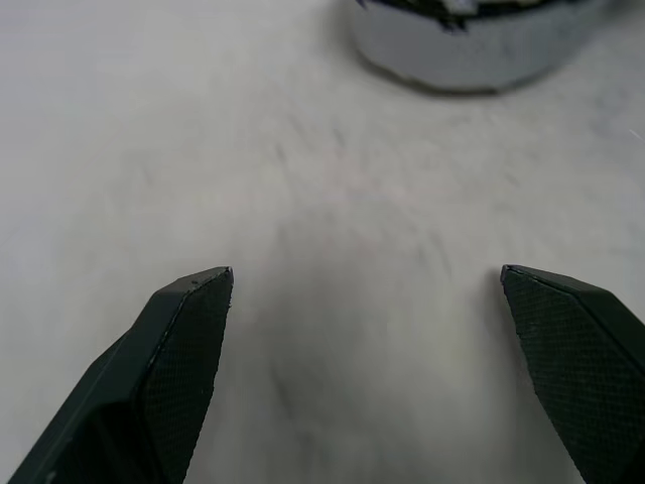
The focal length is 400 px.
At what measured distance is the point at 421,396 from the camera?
3.15 inches

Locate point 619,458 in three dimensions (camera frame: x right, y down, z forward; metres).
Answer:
(0.044, 0.032, 0.058)

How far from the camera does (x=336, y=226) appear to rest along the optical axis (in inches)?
4.11

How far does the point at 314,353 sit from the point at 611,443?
0.053 meters

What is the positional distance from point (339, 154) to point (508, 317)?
0.063m

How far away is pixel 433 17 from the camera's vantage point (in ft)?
0.302

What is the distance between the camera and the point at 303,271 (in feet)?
0.320

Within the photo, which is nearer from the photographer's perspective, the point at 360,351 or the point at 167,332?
the point at 167,332

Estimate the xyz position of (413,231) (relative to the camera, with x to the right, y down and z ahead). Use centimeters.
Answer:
(2.3, -0.3, 10.0)

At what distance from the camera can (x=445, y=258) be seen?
9.5 cm

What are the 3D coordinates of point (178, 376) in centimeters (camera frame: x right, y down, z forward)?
(-2.4, 2.2, 6.6)

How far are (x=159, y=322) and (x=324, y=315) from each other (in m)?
0.038

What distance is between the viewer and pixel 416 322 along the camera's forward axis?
8.8cm

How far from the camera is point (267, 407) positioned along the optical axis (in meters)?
0.078

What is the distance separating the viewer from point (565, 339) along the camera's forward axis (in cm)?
7.1

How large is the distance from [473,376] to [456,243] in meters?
0.032

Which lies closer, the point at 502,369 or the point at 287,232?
the point at 502,369

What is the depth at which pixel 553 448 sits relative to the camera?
6.4 cm

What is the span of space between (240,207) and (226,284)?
0.031 meters

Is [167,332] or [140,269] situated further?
[140,269]

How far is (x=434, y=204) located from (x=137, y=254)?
80 mm
